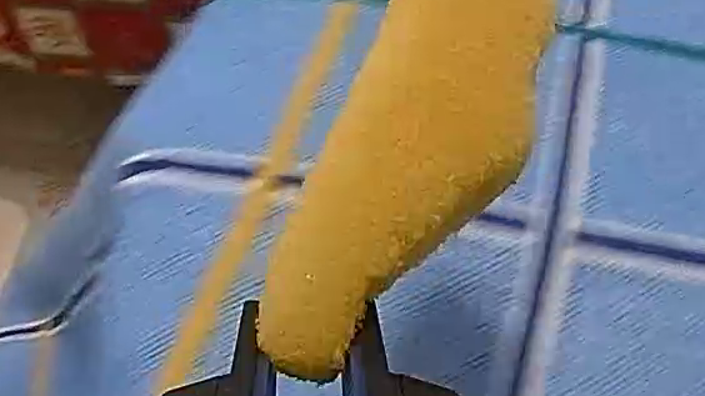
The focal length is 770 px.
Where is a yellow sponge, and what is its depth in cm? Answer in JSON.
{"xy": [433, 129], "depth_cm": 10.9}
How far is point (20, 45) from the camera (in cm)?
90.6
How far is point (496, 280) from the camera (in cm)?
19.4
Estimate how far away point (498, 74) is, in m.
0.11
